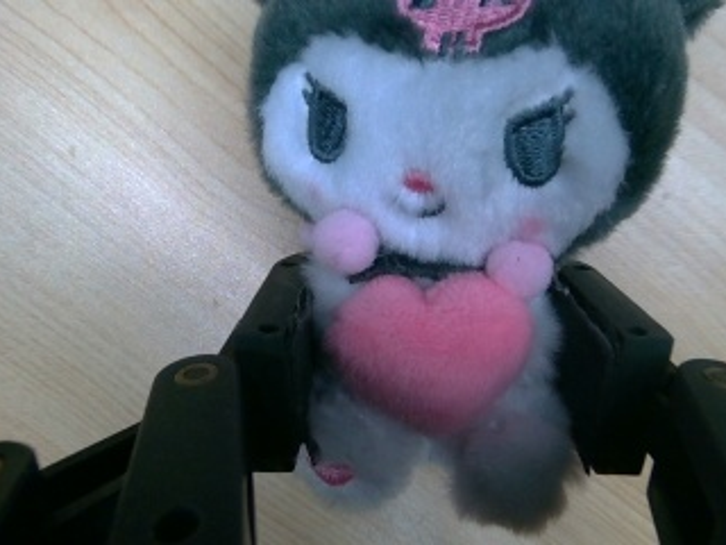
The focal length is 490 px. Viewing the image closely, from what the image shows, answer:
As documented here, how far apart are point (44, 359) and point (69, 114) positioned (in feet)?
0.227

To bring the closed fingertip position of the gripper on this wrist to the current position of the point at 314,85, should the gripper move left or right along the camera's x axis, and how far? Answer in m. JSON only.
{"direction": "left", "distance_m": 0.021}

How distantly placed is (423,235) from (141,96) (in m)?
0.106

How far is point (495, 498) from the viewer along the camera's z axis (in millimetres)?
68

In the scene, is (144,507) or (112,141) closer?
(144,507)

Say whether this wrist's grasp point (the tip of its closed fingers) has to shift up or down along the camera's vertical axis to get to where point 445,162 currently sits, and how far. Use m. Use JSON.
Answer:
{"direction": "up", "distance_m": 0.020}

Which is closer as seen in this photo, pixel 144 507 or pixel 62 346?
pixel 144 507

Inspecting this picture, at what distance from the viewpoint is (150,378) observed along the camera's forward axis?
145mm

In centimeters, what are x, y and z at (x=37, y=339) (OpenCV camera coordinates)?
(-9.2, 1.9, 14.4)

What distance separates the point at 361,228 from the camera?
0.212ft

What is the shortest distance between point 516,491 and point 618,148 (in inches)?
1.86

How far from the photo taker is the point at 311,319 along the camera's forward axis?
0.078 m

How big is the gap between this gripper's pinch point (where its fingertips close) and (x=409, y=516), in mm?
79

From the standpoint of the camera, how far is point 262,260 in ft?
0.458

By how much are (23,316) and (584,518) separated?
177 millimetres

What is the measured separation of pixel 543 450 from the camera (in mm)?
69

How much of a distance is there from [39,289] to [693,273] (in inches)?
7.33

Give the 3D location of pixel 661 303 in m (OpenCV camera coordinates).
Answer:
(0.087, 0.009, 0.139)

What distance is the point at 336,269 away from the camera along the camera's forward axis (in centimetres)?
6.7

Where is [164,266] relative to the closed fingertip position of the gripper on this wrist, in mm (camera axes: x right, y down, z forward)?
(-70, -8, 29)

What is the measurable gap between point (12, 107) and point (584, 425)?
0.513 ft

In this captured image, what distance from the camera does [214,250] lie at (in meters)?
0.140

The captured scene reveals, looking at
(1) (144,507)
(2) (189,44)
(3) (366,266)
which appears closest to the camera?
(1) (144,507)

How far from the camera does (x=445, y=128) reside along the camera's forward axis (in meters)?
0.058

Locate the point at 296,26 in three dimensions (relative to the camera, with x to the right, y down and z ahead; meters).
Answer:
(-0.008, -0.031, 0.063)

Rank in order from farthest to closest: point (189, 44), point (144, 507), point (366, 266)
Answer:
point (189, 44) > point (366, 266) > point (144, 507)

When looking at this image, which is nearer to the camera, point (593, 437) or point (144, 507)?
point (144, 507)
